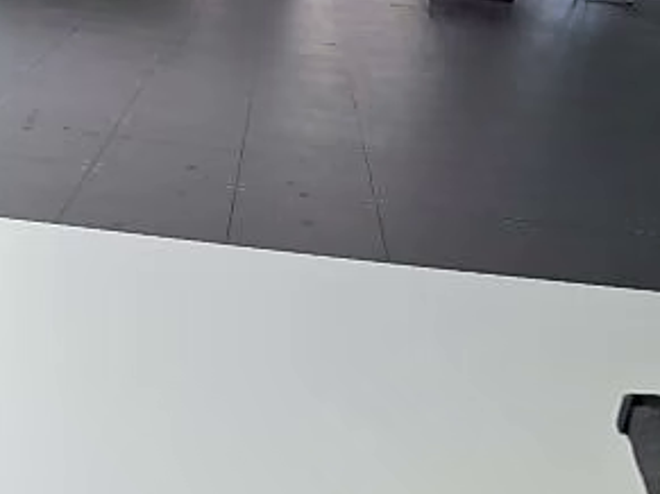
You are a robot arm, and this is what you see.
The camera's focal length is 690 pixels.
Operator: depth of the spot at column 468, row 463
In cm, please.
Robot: around 33.3 centimetres
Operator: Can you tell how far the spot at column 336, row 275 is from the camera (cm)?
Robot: around 48.0 centimetres
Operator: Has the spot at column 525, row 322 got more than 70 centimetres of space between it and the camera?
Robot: no
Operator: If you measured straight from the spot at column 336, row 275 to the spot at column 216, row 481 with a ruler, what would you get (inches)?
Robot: around 8.3 inches
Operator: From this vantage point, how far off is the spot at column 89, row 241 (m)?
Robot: around 0.466 metres
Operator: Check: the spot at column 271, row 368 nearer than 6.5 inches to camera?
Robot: no
